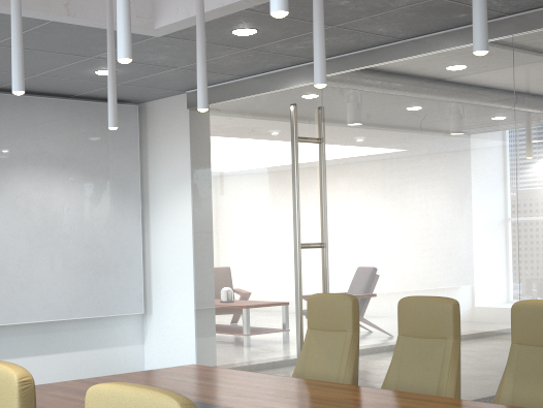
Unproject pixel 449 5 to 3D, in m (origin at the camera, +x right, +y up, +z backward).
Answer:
(1.31, 1.47, -7.10)

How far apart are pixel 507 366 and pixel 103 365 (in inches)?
242

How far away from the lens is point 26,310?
31.6 ft

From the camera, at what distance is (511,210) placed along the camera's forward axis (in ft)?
24.6

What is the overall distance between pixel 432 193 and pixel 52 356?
4.68 m

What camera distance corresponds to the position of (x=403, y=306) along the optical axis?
237 inches

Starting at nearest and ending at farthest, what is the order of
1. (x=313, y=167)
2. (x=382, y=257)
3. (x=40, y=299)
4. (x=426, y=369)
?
1. (x=426, y=369)
2. (x=382, y=257)
3. (x=313, y=167)
4. (x=40, y=299)

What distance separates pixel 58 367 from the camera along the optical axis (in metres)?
10.1

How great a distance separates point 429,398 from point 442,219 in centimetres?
305

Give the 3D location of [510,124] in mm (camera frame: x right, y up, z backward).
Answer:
(1871, 621, -7527)

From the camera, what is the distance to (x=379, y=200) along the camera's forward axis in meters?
8.43

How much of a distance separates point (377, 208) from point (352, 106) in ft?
3.22

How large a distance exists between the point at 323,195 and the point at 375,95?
108 centimetres

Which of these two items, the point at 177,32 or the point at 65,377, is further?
the point at 65,377

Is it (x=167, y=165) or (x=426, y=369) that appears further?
(x=167, y=165)

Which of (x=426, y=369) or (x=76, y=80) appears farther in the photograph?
(x=76, y=80)

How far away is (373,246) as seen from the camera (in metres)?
8.47

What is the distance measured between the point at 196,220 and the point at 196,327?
3.96 feet

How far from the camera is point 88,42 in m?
7.68

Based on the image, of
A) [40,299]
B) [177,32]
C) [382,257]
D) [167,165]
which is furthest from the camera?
[167,165]

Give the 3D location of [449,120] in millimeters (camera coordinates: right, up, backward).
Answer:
(1476, 694, -7920)

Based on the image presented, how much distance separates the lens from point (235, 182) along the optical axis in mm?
9787

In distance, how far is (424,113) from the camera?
319 inches
